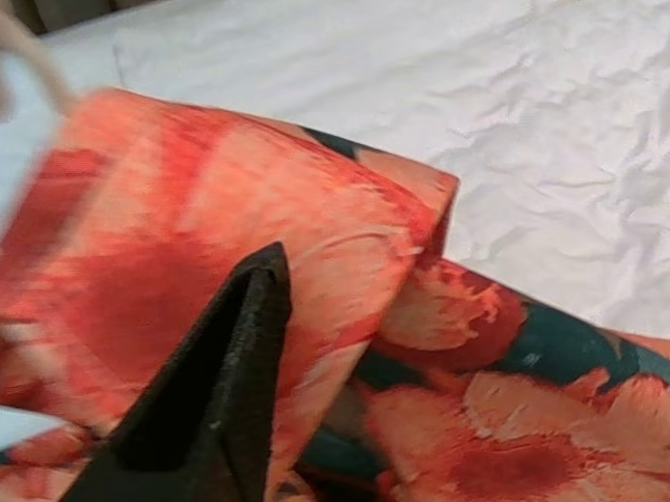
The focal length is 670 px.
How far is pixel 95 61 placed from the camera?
0.78m

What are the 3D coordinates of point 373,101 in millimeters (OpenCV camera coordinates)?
(46, -168, 770)

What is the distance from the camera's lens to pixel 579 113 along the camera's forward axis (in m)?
0.77

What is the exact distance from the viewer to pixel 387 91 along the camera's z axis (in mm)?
777

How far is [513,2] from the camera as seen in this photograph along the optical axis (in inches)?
33.70

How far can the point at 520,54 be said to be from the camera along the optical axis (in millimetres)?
818

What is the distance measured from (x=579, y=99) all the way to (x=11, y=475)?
68.7 cm

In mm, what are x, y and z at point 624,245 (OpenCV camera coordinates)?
(305, -7, 668)

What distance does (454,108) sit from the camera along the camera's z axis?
0.77 metres

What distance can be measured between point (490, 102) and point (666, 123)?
220mm

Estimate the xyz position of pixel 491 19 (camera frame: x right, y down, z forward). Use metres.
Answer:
(0.199, -0.293, 0.840)

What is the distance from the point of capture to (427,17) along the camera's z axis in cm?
83.3

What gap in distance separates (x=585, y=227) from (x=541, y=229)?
0.05 meters

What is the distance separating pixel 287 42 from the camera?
2.616 feet

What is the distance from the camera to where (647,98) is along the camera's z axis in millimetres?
788
